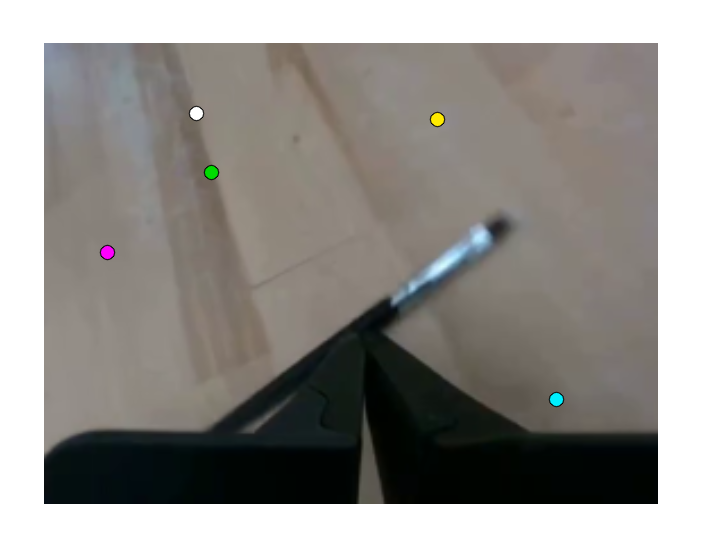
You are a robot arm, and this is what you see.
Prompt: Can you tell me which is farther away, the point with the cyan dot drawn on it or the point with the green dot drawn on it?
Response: the point with the green dot drawn on it

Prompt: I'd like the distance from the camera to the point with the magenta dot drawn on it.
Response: approx. 6.2 inches

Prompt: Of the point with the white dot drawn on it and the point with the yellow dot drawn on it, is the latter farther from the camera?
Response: no

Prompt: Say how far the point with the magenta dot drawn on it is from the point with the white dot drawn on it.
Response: approx. 2.6 inches

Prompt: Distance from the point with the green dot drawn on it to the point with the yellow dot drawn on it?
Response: approx. 3.2 inches

